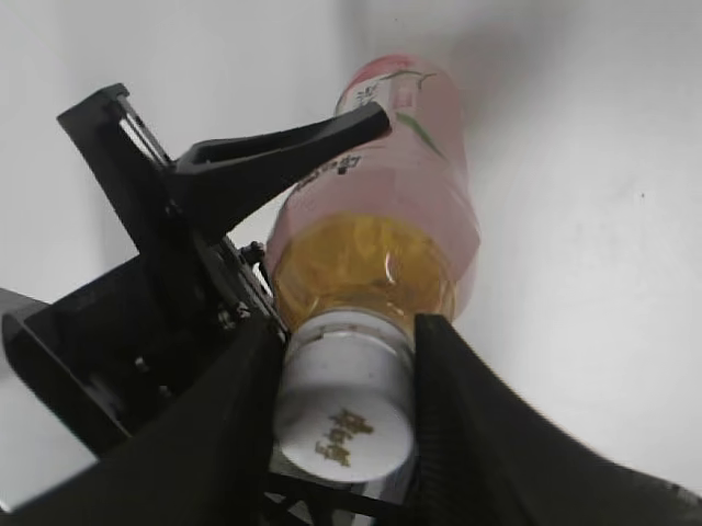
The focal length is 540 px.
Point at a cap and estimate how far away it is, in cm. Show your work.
Pixel: (342, 422)
Edges: (343, 310), (343, 481)
Apparent size = 481 - 310 = 171 px
True size ≈ 3.4 cm
Distance from the camera = focal length * true size / apparent size = 540 * 3.4 / 171 = 10.7 cm
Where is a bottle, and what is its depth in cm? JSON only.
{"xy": [374, 241], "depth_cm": 13.1}
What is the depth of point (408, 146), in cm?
17.5
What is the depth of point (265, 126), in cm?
38.1
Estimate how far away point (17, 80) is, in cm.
49.4
